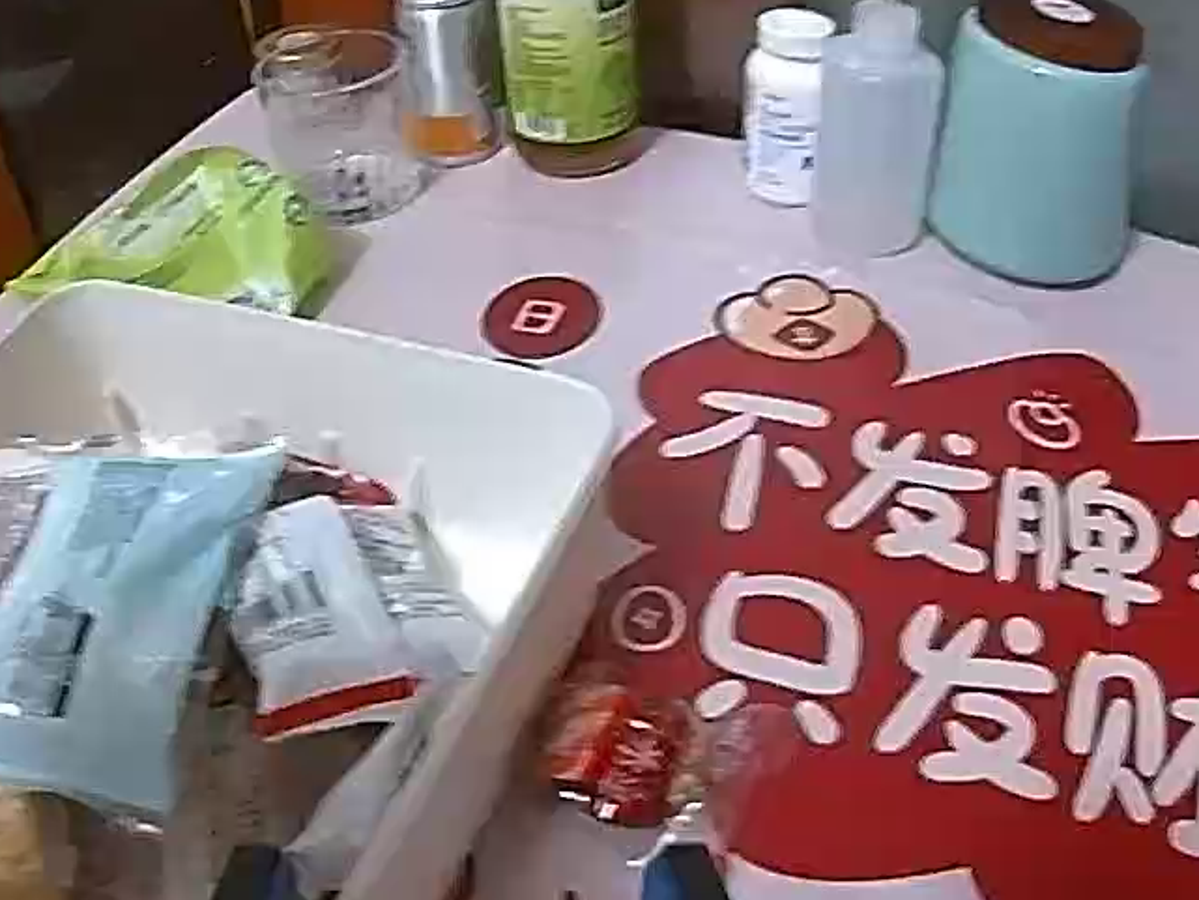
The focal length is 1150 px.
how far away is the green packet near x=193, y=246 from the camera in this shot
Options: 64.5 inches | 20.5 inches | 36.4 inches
20.5 inches
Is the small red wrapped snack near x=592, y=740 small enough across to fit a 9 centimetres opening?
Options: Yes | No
Yes
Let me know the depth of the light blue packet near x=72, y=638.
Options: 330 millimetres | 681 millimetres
330 millimetres
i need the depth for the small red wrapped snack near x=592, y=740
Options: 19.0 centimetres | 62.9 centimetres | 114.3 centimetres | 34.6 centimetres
34.6 centimetres
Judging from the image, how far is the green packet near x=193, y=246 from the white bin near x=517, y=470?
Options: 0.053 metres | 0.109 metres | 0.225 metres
0.225 metres
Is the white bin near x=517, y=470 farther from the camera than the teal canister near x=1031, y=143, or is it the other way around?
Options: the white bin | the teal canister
the teal canister
